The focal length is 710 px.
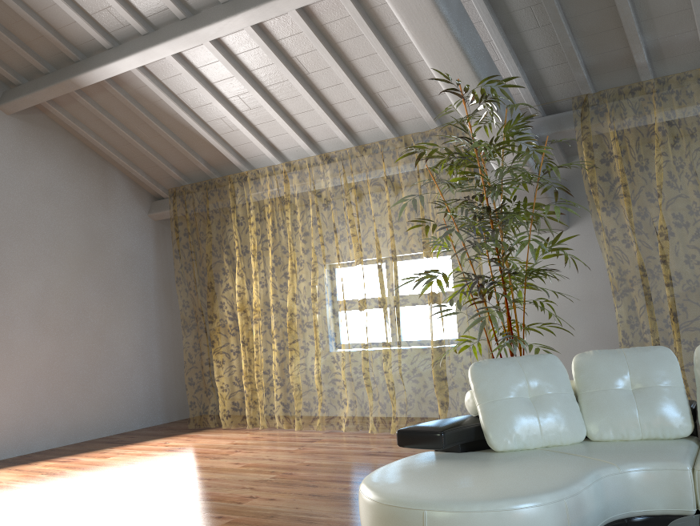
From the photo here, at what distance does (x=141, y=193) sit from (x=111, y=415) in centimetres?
247

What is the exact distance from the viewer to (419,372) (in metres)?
14.0

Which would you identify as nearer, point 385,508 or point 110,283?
point 385,508

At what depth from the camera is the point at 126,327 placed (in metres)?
7.64

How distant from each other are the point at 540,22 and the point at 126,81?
3.63 meters

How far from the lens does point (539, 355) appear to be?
11.3 feet

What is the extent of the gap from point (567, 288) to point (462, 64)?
2.50m

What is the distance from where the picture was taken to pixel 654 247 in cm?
1116

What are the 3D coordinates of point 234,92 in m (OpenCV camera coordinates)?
(-1.03, -1.51, 6.26)

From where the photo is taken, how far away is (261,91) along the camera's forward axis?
20.1 ft

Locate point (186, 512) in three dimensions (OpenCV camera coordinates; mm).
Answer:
(-931, 1416, 4020)

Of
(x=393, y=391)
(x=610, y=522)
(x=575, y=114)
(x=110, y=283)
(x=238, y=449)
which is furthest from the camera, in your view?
(x=393, y=391)

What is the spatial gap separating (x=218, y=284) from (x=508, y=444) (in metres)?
14.7

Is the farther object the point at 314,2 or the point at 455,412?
the point at 455,412

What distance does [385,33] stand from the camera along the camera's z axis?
5.34 m

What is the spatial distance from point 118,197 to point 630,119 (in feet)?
25.8

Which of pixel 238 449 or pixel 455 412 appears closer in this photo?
pixel 238 449

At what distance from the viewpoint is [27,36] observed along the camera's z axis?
19.9 ft

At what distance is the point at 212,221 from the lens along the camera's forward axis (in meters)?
17.8

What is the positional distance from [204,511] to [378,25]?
358cm

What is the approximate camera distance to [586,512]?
8.46 ft

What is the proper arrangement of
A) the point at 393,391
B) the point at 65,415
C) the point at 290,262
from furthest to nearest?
1. the point at 290,262
2. the point at 393,391
3. the point at 65,415

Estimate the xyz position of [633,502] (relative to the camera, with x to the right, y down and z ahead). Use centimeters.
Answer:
(111, 94, 281)
